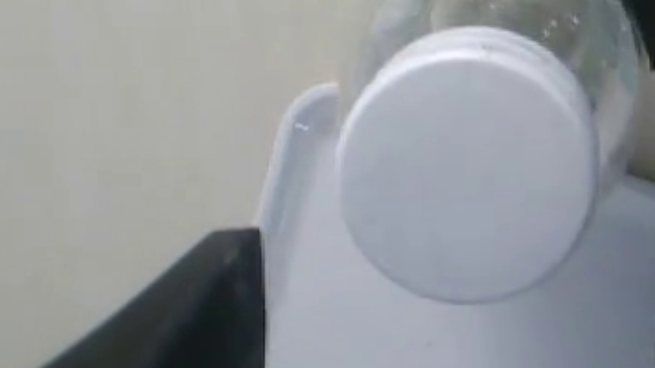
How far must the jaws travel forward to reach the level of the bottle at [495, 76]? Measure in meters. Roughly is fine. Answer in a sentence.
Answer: Only counting the approach direction, the bottle at [495, 76] is forward of the fingertip plane by 0.02 m.
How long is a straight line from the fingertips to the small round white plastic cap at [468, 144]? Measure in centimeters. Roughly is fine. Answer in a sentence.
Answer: The small round white plastic cap at [468, 144] sits 2 cm from the gripper's fingertips.
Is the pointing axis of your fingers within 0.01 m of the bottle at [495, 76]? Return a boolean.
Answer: False
